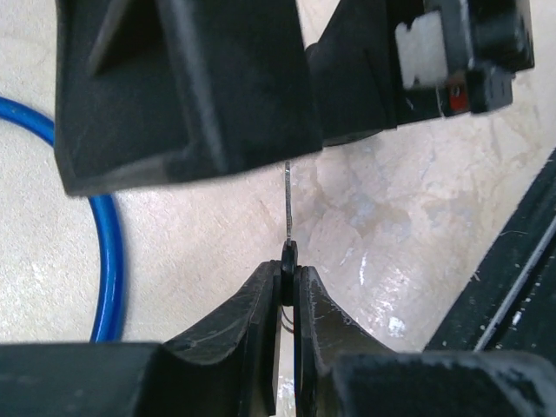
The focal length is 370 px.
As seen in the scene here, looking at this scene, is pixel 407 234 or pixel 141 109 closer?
pixel 141 109

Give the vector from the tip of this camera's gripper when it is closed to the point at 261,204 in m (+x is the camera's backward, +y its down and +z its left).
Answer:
(-0.086, -0.028, 0.014)

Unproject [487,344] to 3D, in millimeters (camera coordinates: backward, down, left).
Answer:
(-231, 89, -137)

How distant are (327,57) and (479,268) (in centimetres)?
18.3

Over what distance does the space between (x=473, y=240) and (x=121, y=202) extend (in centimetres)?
22.9

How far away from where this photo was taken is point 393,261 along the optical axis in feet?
0.775

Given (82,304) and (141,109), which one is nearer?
(141,109)

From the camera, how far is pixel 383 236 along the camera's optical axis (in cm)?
23.9

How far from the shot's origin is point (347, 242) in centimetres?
23.5

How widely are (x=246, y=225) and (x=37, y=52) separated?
0.165 meters

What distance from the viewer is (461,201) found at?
0.828ft

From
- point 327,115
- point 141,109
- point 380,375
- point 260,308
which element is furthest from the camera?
point 327,115

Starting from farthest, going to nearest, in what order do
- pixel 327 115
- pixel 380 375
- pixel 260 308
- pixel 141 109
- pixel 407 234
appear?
1. pixel 407 234
2. pixel 327 115
3. pixel 260 308
4. pixel 141 109
5. pixel 380 375

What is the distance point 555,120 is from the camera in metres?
0.279

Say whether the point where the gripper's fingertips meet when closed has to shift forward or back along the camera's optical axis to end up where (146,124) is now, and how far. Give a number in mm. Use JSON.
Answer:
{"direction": "back", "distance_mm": 76}

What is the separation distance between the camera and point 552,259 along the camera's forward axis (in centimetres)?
24.7

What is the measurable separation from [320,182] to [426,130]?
91 mm

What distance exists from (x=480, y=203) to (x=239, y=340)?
237 mm

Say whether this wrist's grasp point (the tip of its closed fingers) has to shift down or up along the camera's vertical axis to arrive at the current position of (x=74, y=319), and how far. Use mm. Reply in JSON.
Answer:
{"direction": "down", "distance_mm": 34}

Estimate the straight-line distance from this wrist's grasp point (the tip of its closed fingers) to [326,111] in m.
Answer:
0.066

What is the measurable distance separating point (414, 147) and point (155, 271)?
0.188 meters

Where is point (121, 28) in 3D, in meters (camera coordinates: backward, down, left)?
(-0.067, -0.031, 0.027)

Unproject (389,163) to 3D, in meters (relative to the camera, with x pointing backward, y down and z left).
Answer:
(-0.252, -0.031, -0.077)

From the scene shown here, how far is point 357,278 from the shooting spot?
9.09 inches

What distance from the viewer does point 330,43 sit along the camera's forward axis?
0.470ft

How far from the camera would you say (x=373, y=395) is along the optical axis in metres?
0.030
